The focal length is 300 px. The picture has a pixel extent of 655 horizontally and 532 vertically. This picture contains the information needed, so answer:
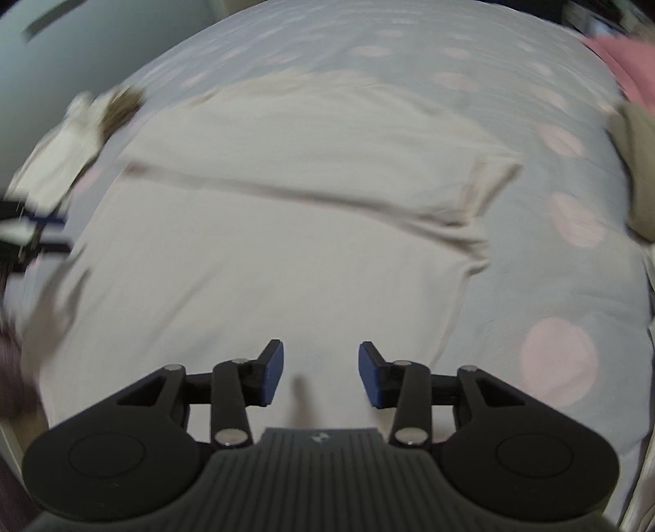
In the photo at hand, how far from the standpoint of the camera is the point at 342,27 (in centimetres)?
56.5

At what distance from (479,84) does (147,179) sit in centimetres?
49.1

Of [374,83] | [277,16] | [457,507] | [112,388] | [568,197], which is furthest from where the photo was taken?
[277,16]

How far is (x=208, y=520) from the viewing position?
0.110 ft

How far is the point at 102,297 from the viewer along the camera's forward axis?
25.2 centimetres

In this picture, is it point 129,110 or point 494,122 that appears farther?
point 129,110

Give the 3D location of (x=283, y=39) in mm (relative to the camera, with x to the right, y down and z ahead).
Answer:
(-93, -552, 557)

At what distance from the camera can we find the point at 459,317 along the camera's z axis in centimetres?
19.6

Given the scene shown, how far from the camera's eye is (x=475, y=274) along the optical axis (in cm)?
21.0

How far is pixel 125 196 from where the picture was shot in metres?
0.33

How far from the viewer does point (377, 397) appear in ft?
0.31

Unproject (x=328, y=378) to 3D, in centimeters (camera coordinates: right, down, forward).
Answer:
(0.3, 6.5, 18.8)

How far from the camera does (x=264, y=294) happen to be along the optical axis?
22.6 centimetres

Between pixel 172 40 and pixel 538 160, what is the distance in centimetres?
221.5

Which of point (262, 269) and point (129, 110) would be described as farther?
point (129, 110)

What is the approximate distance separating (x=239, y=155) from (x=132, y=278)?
6.80 inches

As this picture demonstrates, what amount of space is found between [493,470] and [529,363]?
170 mm

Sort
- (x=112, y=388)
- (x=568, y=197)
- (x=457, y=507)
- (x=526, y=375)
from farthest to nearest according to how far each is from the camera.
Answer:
1. (x=568, y=197)
2. (x=112, y=388)
3. (x=526, y=375)
4. (x=457, y=507)

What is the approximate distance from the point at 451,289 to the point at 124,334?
27.0 cm

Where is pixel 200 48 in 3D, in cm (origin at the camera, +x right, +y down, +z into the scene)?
(-37.1, -68.9, 68.4)

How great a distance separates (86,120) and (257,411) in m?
0.58

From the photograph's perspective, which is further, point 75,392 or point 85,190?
point 85,190

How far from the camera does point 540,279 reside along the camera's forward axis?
19.9 cm
